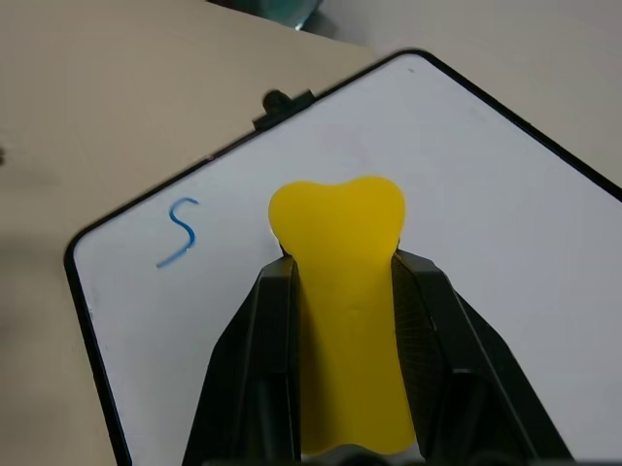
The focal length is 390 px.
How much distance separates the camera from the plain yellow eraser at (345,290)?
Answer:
approx. 9.4 centimetres
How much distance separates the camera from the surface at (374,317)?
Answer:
approx. 9.1 centimetres
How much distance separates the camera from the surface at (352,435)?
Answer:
approx. 8.5 centimetres
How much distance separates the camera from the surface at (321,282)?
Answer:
approx. 9.5 centimetres
